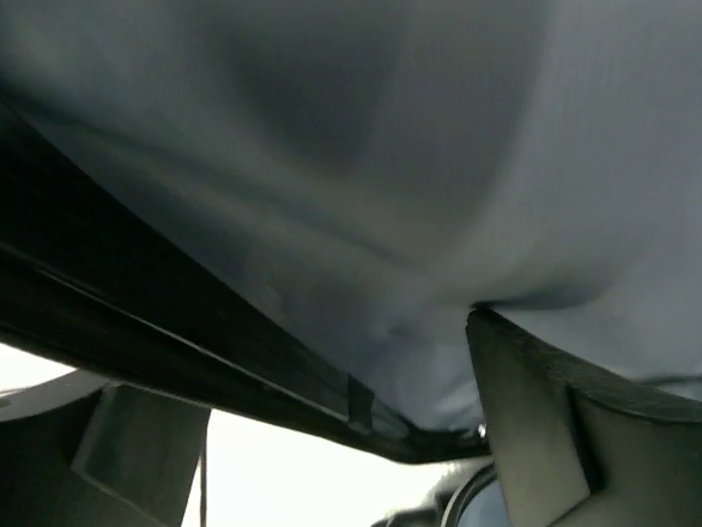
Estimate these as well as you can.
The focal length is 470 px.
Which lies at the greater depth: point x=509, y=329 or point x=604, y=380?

Point x=509, y=329

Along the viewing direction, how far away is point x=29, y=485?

2.6 inches

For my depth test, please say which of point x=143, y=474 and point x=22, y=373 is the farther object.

Point x=22, y=373

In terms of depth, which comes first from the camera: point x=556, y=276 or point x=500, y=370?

Point x=500, y=370

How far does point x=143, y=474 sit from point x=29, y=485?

1.4 inches

